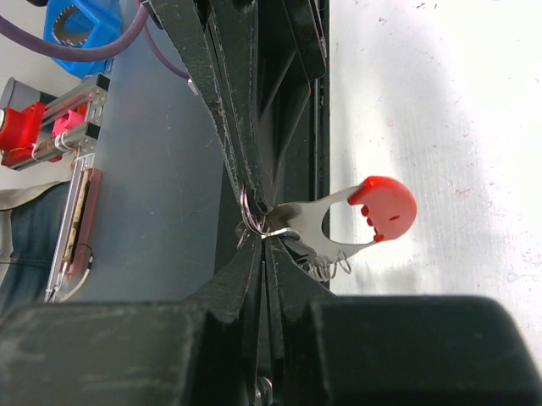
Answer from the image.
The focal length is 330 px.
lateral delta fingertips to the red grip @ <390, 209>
right by 6.3 cm
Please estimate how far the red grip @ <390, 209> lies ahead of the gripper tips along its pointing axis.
roughly 2.1 cm
